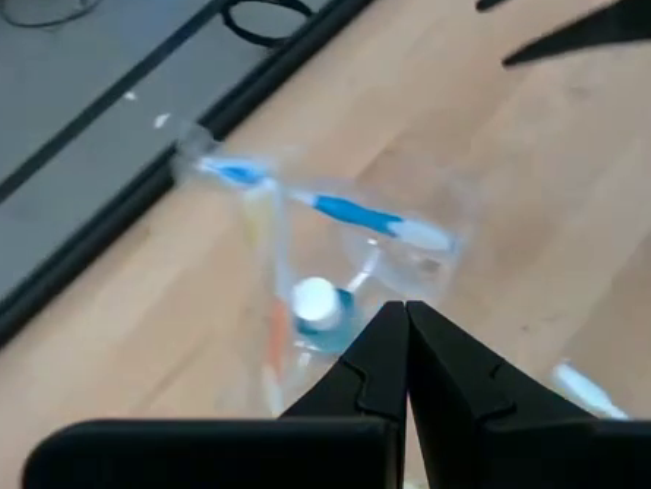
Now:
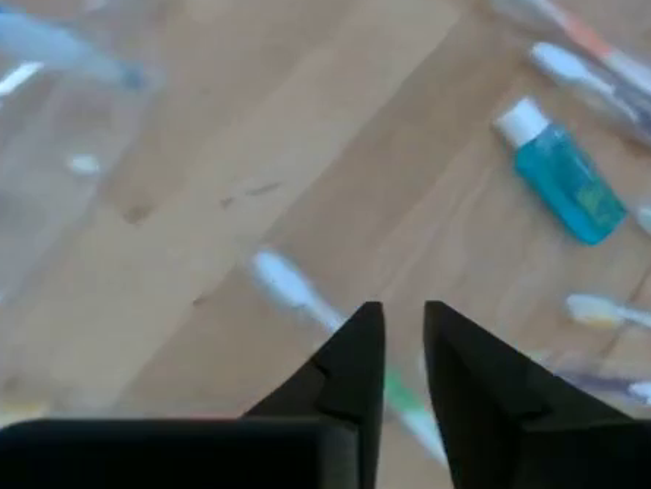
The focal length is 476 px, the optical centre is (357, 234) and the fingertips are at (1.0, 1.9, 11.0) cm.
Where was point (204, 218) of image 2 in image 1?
[512, 340]
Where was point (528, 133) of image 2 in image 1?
out of view
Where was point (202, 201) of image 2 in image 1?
[509, 328]
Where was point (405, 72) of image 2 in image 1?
out of view
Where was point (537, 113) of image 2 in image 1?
out of view
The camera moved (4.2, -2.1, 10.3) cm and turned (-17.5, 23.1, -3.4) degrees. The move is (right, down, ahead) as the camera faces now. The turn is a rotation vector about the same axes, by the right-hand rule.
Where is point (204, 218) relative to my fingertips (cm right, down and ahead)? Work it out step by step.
Same point in image 1: (512, 340)
Lens distortion: small
With the camera's turn undone = (512, 340) rotated by (17.5, -23.1, 3.4) degrees = (311, 192)
Disparity in x = 311 - 204 = 107 px
Pixels from centre = 311 - 357 = -46 px
Depth = (focal length * move right - pixels from centre * move ahead) / disparity = (476 * 4.2 - (-46) * 10.3) / 107 = (1999.2 - (-473.8)) / 107 = 2473 / 107 = 23.1 cm
Right of the camera = (x - centre x) * depth / focal length = (204 - 357) * 23.1 / 476 = -7.4 cm
Down from the camera = (y - centre y) * depth / focal length = (218 - 234) * 23.1 / 476 = -0.8 cm
Offset = (right, down, depth) - fingertips = (-7.4, -0.8, 23.1) - (1.0, 1.9, 11.0) = (-8.4, -2.7, 12.1) cm
Is that point where the fingertips would close? no
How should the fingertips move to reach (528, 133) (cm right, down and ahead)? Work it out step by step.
Same point in image 1: out of view, so can't triangulate
Estimated depth: about 25.6 cm
Right of the camera = (x - centre x) * depth / focal length = (528 - 357) * 25.6 / 476 = 9.2 cm
Down from the camera = (y - centre y) * depth / focal length = (133 - 234) * 25.6 / 476 = -5.4 cm
Offset = (right, down, depth) - fingertips = (9.2, -5.4, 25.6) - (1.0, 1.9, 11.0) = (8.2, -7.3, 14.6) cm
Is that point where the fingertips would close? no
